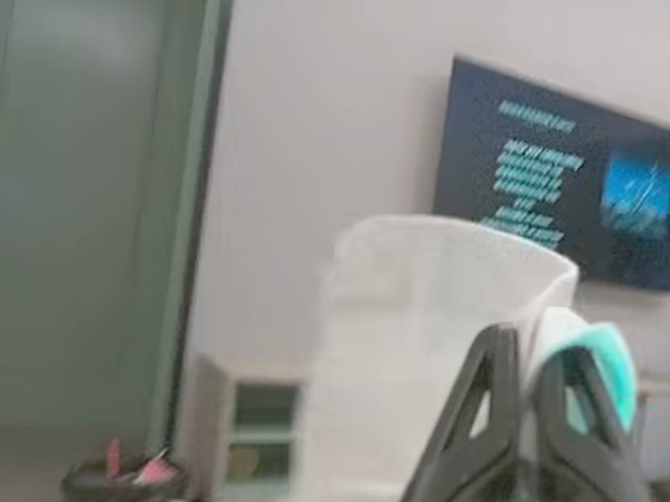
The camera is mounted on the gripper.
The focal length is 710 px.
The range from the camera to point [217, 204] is 207 centimeters.
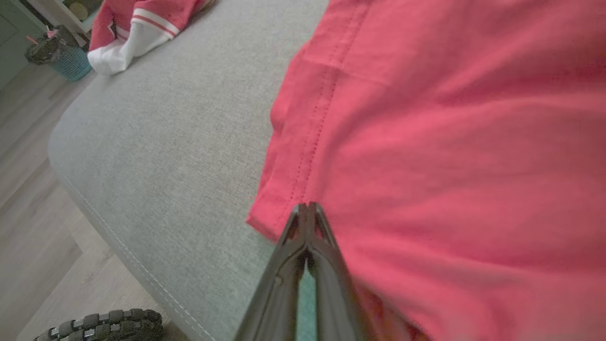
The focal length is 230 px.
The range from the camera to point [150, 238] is 16 centimeters.
